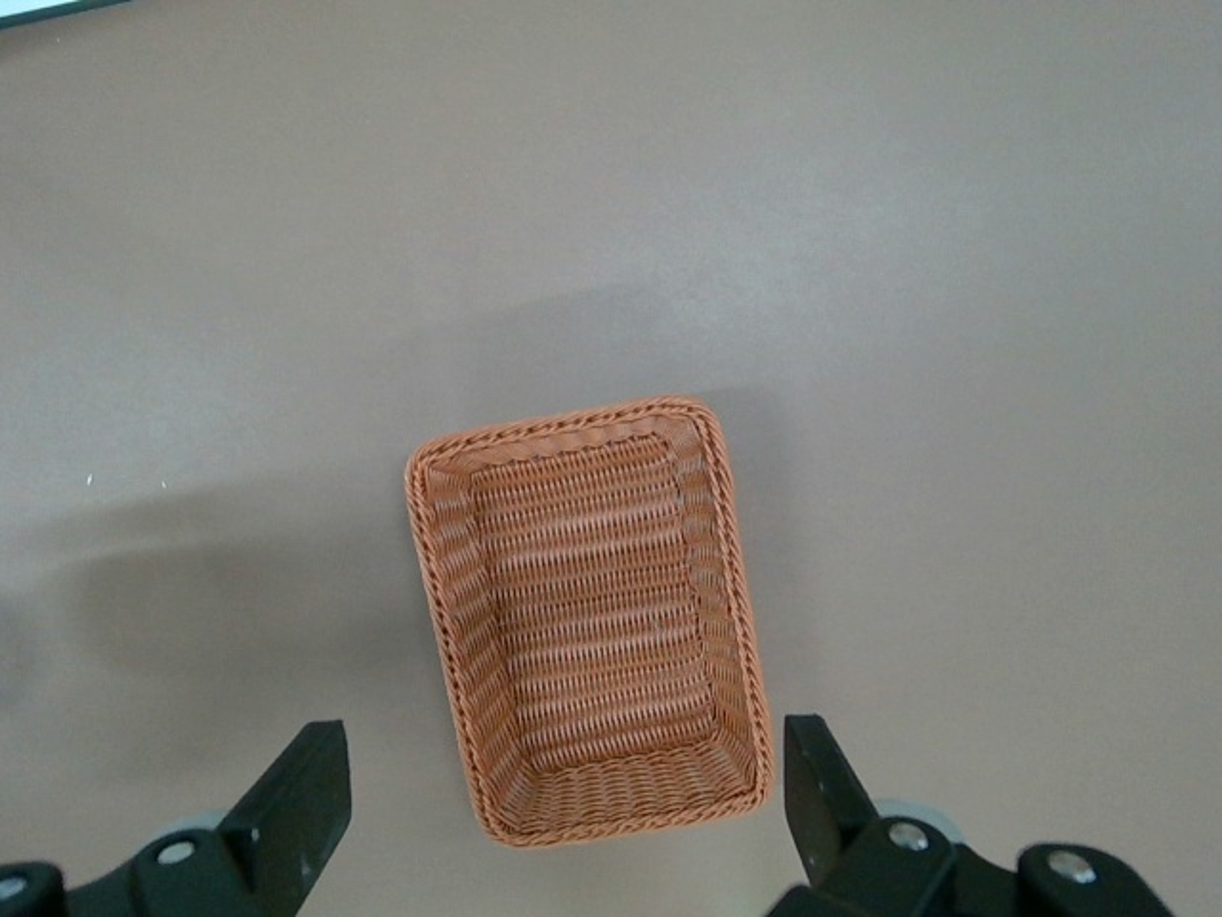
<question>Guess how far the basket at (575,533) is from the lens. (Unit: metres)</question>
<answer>0.621 metres.</answer>
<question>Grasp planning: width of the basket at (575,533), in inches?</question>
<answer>9.6 inches.</answer>
